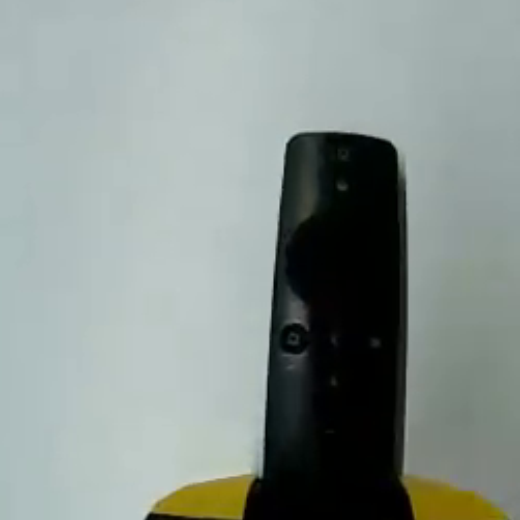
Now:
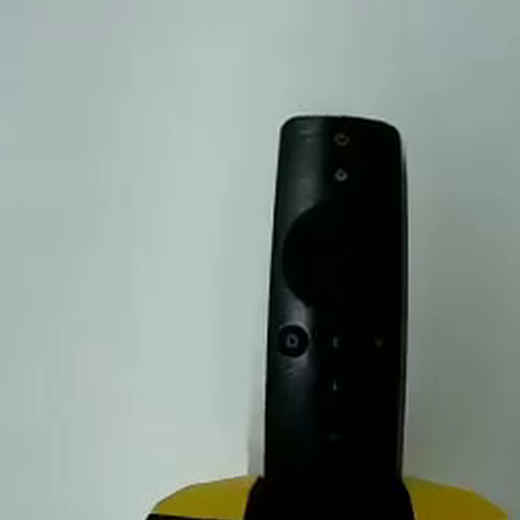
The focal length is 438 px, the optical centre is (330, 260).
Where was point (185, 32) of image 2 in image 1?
[11, 57]
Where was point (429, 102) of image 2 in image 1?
[141, 86]
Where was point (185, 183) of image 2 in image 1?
out of view
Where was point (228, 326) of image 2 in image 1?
out of view
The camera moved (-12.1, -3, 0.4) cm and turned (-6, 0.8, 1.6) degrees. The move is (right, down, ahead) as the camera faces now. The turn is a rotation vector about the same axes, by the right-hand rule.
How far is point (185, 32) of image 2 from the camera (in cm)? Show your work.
In image 1: (11, 57)
Lens distortion: too large to triangulate
Depth by eye: about 15.4 cm
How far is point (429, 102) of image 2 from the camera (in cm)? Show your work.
In image 1: (141, 86)
Lens distortion: too large to triangulate
Depth by eye: about 15.0 cm
